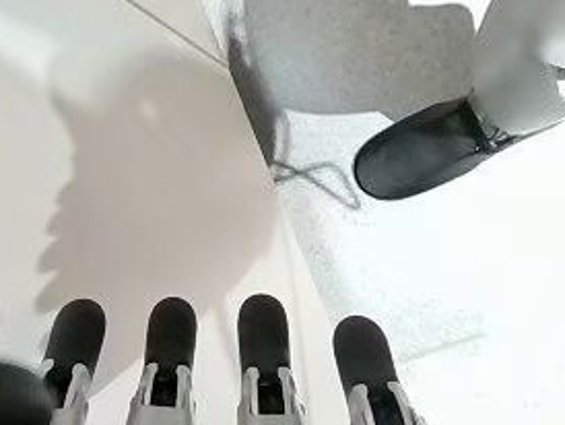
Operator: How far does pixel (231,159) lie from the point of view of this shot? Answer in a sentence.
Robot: From the viewpoint of this photo, pixel (231,159) is 0.428 meters away.
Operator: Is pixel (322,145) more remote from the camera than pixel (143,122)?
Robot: Yes
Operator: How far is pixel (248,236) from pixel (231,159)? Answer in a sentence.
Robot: The real-world distance between pixel (248,236) and pixel (231,159) is approximately 0.061 meters.
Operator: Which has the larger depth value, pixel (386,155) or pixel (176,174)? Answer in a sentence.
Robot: Of pixel (386,155) and pixel (176,174), the more remote from the camera is pixel (386,155).
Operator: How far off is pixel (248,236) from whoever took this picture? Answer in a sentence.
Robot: The image puts pixel (248,236) at a depth of 0.395 meters.
